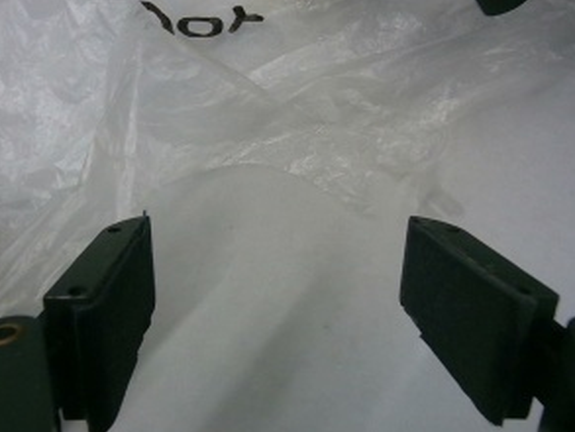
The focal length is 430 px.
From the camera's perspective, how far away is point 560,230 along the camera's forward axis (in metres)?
0.176

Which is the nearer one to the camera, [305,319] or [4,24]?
[305,319]

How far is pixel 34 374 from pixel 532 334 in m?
0.074

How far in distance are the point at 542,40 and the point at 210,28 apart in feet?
0.594

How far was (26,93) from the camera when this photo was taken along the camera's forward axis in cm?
23.0

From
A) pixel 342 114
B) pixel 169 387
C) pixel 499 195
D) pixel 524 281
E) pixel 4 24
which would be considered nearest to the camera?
pixel 524 281

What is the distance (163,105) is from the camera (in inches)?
8.69

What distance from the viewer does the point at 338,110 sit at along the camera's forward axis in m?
0.214

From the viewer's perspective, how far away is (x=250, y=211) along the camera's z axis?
0.185 meters

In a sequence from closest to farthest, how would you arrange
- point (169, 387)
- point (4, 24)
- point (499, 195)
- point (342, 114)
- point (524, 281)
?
point (524, 281)
point (169, 387)
point (499, 195)
point (342, 114)
point (4, 24)

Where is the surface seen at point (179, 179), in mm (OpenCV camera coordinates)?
(-51, -17, 196)

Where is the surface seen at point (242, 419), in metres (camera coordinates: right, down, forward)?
(-0.015, 0.068, 0.141)

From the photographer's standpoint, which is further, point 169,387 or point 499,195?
point 499,195

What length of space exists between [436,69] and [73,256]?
199mm

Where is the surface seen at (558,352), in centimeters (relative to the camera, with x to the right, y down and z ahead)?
(4.1, 2.1, 7.0)

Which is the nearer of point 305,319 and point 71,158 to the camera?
point 305,319

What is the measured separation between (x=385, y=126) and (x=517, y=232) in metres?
0.073

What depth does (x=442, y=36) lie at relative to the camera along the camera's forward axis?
23.9 cm

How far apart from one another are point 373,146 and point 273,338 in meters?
0.100

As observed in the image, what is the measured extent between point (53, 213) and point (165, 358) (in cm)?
9.1

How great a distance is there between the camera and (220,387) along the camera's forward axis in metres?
0.147

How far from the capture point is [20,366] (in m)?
0.055

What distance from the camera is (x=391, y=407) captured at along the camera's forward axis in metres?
0.142
